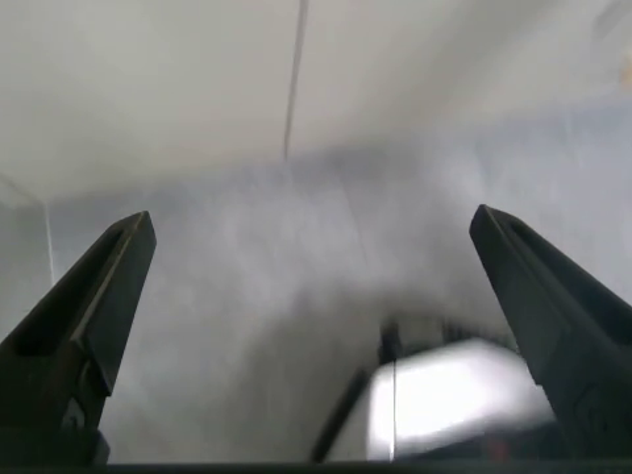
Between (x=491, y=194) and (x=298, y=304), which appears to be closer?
(x=298, y=304)

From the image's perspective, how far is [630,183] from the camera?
0.94 metres

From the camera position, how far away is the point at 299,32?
429 mm

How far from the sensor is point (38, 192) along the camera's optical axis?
1.842ft

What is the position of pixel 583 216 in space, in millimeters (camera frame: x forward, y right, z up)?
(894, 531, 40)

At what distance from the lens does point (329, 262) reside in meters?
0.78

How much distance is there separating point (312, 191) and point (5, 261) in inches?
19.74

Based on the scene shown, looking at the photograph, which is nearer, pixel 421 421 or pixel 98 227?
pixel 421 421

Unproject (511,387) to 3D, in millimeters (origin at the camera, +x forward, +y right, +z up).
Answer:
(536, 236, -183)

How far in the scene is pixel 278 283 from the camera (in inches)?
29.56

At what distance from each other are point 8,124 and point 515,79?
2.226 feet

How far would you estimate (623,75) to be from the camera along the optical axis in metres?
0.78

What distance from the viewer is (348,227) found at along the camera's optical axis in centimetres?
80.0

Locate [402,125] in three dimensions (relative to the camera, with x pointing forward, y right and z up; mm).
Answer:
(714, 138, 181)

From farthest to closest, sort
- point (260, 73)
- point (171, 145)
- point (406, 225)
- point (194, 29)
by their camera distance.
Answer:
point (406, 225) → point (171, 145) → point (260, 73) → point (194, 29)

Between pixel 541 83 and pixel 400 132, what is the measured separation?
229 millimetres

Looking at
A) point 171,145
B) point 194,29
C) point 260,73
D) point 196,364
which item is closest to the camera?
point 194,29

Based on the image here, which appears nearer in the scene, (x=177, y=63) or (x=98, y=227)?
(x=177, y=63)

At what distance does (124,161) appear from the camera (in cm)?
55.5

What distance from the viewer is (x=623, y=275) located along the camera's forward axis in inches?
34.14

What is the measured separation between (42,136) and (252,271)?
15.39 inches

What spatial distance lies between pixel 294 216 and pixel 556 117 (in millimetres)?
620

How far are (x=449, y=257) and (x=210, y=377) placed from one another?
0.48 meters
